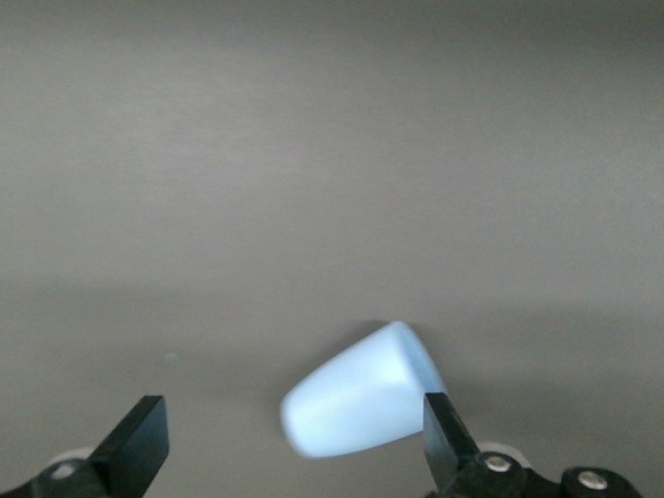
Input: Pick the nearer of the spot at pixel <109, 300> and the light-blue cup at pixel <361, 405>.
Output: light-blue cup at pixel <361, 405>
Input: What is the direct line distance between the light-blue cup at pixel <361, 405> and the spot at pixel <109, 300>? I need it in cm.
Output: 24.3
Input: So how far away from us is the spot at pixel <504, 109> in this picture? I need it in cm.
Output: 33.8
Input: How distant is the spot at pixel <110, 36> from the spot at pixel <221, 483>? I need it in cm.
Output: 40.4
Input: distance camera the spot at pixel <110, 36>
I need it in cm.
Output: 37.3
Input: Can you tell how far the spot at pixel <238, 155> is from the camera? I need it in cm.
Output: 36.6
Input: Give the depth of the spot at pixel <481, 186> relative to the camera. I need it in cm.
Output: 34.4
